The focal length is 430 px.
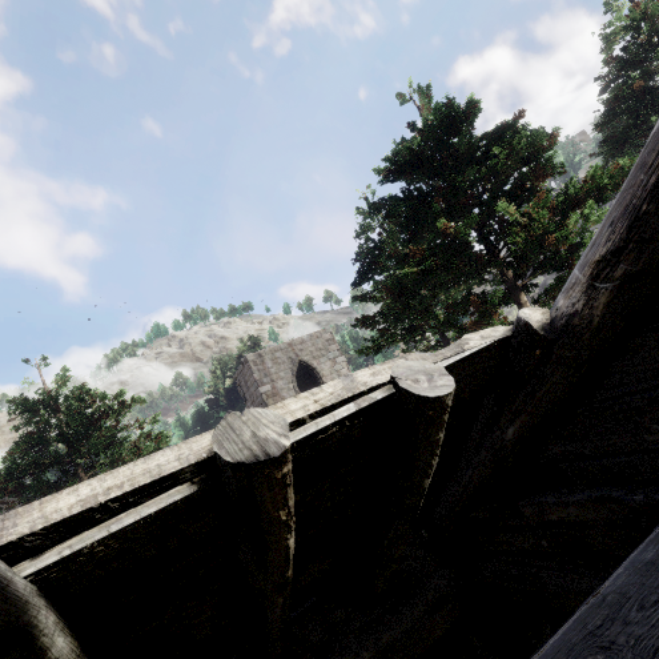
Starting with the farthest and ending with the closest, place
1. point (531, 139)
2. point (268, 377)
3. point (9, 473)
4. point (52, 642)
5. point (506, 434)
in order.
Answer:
1. point (268, 377)
2. point (9, 473)
3. point (531, 139)
4. point (506, 434)
5. point (52, 642)

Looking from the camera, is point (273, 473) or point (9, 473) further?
point (9, 473)

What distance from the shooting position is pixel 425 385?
193cm

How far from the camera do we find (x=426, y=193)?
9407mm

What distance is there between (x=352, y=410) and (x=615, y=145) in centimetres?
1624

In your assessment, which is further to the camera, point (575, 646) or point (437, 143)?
point (437, 143)

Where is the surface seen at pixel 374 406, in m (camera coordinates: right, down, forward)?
(0.21, 0.36, 1.96)

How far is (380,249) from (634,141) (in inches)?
386

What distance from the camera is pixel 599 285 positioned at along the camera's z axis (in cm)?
201

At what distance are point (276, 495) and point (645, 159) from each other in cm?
209

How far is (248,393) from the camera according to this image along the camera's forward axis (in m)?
27.4

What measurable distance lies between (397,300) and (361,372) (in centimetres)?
735

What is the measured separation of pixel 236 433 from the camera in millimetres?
1501

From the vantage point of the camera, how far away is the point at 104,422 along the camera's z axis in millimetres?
12545

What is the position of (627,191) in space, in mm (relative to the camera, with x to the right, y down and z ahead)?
(1349, -624, 1908)

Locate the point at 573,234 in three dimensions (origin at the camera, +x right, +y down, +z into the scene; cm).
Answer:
(419, -162, 726)

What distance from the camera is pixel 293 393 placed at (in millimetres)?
25545

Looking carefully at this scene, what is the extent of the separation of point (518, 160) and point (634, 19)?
9.99 metres

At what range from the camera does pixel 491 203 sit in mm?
8762

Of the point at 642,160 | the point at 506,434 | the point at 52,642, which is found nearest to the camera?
the point at 52,642

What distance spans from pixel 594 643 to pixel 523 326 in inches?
56.1

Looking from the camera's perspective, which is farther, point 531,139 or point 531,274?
point 531,274

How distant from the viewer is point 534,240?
25.9ft
